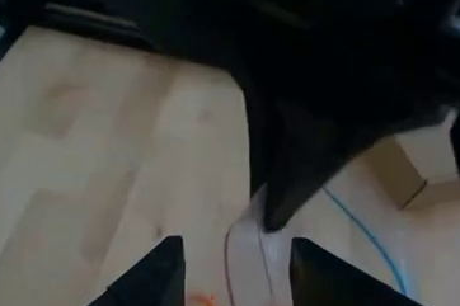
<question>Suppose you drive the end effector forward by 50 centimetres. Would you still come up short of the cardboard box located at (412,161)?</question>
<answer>no</answer>
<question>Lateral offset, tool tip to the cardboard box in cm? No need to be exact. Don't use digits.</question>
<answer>twenty centimetres to the right</answer>
